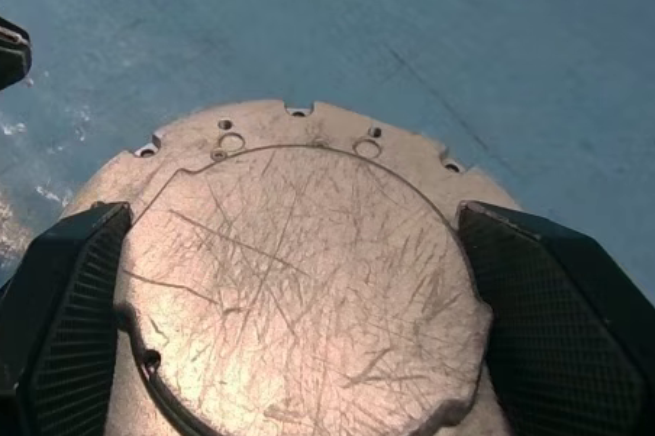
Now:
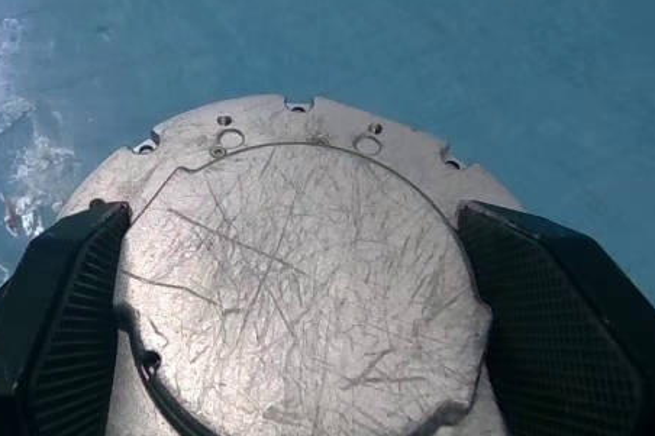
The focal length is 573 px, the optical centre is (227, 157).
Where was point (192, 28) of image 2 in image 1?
out of view
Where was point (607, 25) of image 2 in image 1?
out of view
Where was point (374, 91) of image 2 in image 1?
out of view
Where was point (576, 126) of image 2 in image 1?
out of view
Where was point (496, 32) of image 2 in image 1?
out of view
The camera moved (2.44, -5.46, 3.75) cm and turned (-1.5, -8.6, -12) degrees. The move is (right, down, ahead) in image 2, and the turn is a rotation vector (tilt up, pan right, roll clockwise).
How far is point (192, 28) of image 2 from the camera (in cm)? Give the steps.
Same point in image 1: out of view, so can't triangulate
Estimated depth ≈ 17.4 cm
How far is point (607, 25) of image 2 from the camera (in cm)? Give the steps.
Same point in image 1: out of view, so can't triangulate
Estimated depth ≈ 18.2 cm
